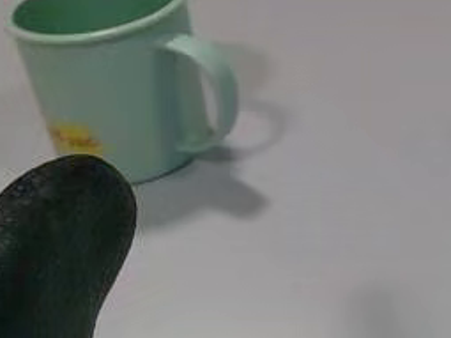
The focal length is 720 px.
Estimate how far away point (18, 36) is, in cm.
28.4
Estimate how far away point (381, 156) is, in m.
0.33
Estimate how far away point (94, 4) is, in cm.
34.7
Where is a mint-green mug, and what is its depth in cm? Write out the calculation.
Position in the image: (115, 61)
Edge pixels: (39, 105), (206, 42)
Size in the image = √((206 - 39)² + (105 - 42)²) = 178 px
True size ≈ 7.7 cm
Depth = focal length × true size / size in the image = 720 × 7.7 / 178 = 31.1 cm
